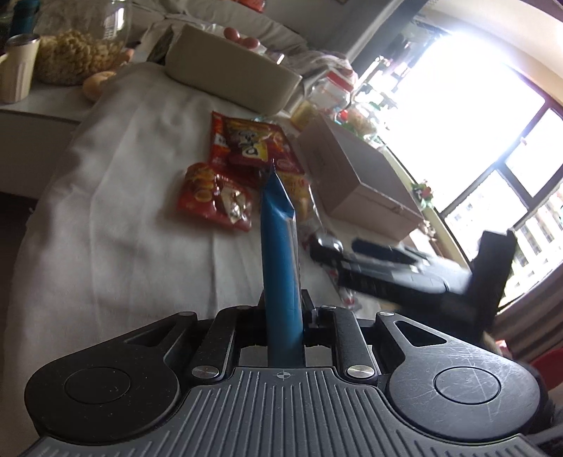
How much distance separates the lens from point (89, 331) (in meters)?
0.113

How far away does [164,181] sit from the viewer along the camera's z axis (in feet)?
0.743

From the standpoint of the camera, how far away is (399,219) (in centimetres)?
40.3

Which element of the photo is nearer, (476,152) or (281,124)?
(281,124)

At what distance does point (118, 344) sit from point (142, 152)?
22.2 centimetres

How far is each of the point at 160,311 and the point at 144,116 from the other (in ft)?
0.761

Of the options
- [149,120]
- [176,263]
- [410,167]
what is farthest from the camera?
[410,167]

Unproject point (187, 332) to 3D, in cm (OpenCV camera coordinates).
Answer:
(-3.1, 3.4, 7.9)

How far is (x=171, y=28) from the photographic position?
0.531 m

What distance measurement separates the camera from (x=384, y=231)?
0.421 metres

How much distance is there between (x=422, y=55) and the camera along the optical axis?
2.225 meters

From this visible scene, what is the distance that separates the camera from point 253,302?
0.665 ft

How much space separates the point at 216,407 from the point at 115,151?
0.804ft

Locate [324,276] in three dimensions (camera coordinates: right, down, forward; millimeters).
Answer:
(46, 48, 274)

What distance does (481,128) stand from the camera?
7.039 feet

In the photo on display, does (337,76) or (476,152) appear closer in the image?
(337,76)

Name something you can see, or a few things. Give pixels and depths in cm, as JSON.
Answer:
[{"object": "pale pink cardboard box", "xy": [355, 176], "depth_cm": 33.2}]

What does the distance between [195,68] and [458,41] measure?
3724 mm
